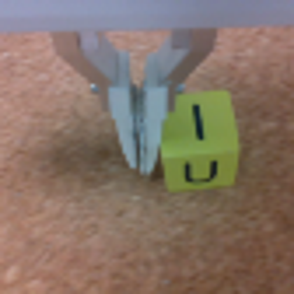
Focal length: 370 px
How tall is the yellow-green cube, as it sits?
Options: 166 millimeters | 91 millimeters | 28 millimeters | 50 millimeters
28 millimeters
